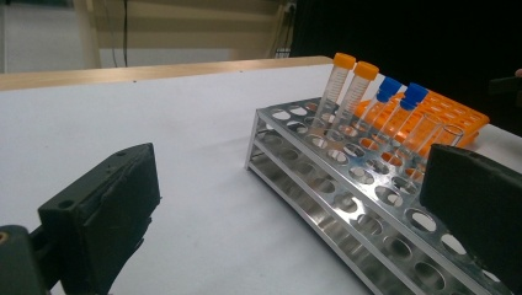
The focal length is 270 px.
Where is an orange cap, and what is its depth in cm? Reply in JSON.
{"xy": [367, 70], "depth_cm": 24.3}
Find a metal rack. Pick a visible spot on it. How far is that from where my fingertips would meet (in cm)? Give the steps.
Where the fingertips would meet: pixel (284, 152), depth ≈ 11.2 cm
Metal rack: pixel (350, 187), depth ≈ 18.7 cm
Forward = object depth − fingertip depth = 18.7 − 11.2 = 7.5 cm
Right of the fingertips ≈ 5.3 cm
Down from the fingertips ≈ 2.6 cm
Total distance = √(forward² + right² + down²) = √(7.5² + 5.3² + 2.6²) = 9.5 cm
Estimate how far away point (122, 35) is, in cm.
139.2
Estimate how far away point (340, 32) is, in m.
1.50
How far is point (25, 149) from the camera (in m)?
0.25
